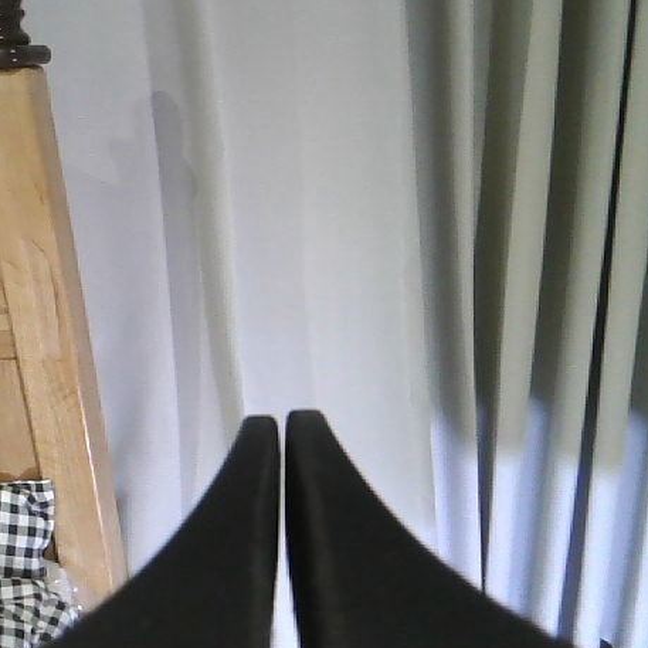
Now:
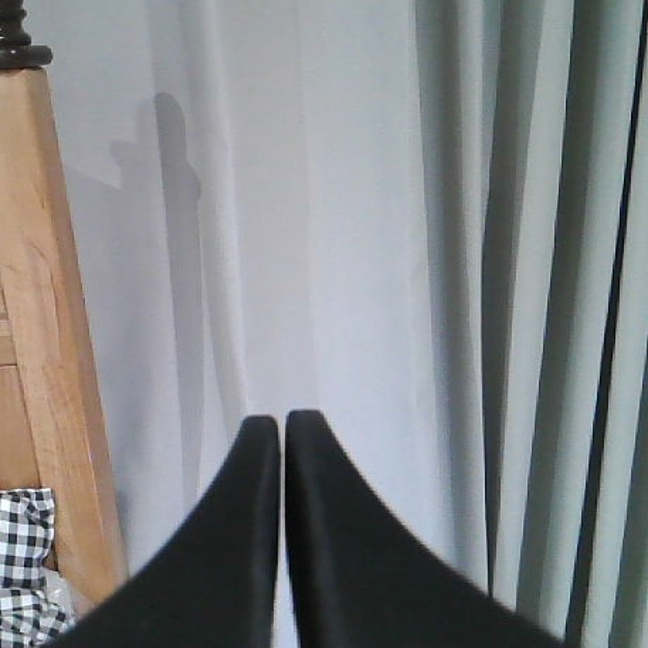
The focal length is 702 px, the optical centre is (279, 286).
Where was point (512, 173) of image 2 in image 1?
[503, 170]
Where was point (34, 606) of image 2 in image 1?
[35, 595]
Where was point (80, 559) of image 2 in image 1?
[79, 550]
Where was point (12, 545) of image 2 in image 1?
[12, 535]
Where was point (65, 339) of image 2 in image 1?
[65, 333]
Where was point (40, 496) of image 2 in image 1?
[40, 488]
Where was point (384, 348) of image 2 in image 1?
[378, 341]
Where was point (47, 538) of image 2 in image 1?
[47, 528]
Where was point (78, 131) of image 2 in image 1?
[77, 129]
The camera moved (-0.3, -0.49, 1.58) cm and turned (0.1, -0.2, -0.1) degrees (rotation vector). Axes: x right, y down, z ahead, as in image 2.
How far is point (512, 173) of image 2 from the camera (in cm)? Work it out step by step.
In image 1: (503, 170)
Lens distortion: small
With the camera's turn undone = (503, 170) rotated by (-0.1, 0.2, 0.1) degrees = (506, 172)
Shift in x = 506 - 512 = -6 px, too small to triangulate
Depth ≈ 88.1 cm
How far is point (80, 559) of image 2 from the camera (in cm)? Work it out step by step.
In image 1: (79, 550)
Lens distortion: small
With the camera's turn undone = (79, 550) rotated by (-0.1, 0.2, 0.1) degrees = (81, 551)
Shift in y = 551 - 559 = -8 px, too small to triangulate
Depth ≈ 79.4 cm
